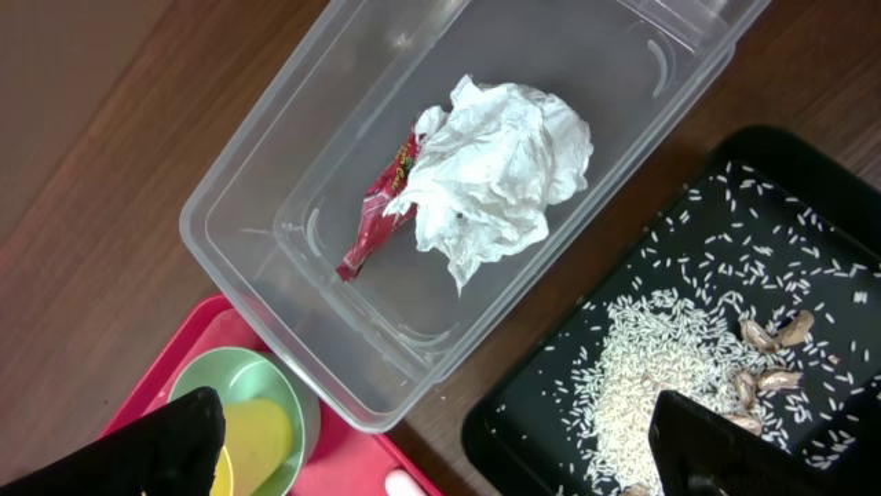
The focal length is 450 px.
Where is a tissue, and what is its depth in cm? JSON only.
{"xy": [500, 166], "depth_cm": 29.3}
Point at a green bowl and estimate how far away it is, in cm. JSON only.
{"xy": [230, 369], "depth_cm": 34.3}
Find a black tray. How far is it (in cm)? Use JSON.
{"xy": [521, 452], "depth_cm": 31.2}
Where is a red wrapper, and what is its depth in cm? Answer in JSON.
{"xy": [377, 226], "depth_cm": 32.8}
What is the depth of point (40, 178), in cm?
45.1
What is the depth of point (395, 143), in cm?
34.8
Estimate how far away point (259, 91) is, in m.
0.389
